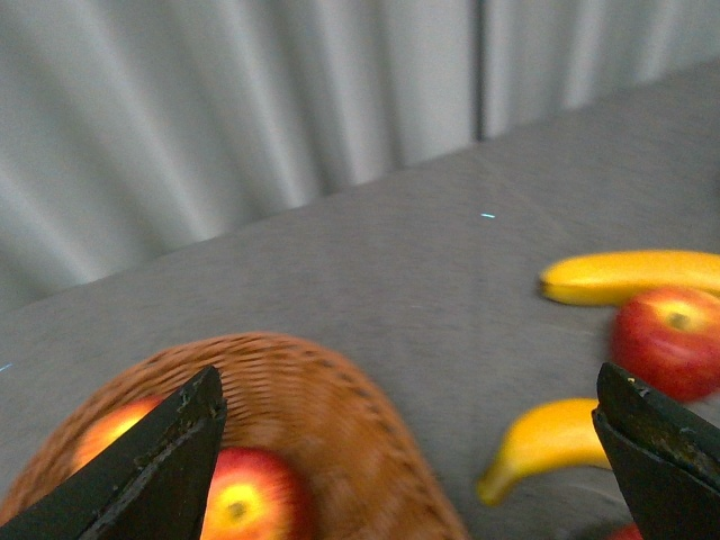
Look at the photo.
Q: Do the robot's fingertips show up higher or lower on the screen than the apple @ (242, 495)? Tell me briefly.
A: The robot's fingertips are higher in the image.
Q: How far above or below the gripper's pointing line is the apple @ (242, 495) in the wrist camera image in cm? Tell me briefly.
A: The apple @ (242, 495) is 13.9 cm down.
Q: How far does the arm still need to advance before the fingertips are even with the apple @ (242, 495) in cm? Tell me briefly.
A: Close to 6.3 cm.
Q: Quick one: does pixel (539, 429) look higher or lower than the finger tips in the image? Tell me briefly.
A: Pixel (539, 429) is lower in the image.
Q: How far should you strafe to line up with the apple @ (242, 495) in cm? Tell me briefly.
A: About 6.8 cm left, I think.
